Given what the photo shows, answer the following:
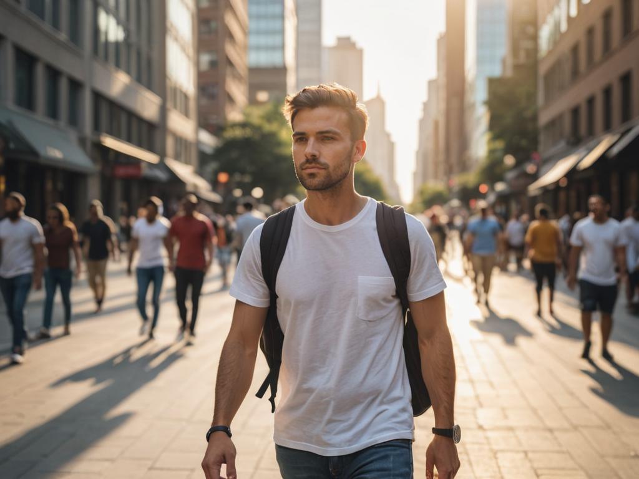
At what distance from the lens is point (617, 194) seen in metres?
29.7

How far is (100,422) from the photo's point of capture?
6.32 m

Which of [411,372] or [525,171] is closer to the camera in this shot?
[411,372]

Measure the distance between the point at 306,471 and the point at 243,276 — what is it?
0.71 m

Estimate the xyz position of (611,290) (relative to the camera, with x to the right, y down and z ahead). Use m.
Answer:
(3.38, 0.59, 9.34)

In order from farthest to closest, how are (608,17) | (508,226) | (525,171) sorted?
(525,171), (608,17), (508,226)

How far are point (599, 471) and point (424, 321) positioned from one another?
9.55 ft

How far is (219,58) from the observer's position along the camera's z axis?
7450 centimetres

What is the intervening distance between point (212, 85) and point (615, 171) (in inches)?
2004

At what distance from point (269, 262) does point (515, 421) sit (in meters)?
4.23

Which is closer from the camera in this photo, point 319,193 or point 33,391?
point 319,193

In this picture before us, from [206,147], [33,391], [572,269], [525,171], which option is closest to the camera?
[33,391]

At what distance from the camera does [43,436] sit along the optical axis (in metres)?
5.90

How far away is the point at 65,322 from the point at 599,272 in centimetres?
708

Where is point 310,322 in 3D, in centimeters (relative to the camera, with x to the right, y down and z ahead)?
(-3, 28, 275)

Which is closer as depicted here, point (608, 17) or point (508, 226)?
point (508, 226)

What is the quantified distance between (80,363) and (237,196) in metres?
40.2

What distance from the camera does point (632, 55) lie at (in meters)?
27.5

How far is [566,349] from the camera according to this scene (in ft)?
33.0

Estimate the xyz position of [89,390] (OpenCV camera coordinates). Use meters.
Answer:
(-2.14, 1.41, 7.49)

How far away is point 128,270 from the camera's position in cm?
1577

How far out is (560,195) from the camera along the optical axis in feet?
138

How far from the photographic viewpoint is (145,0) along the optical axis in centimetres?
4328
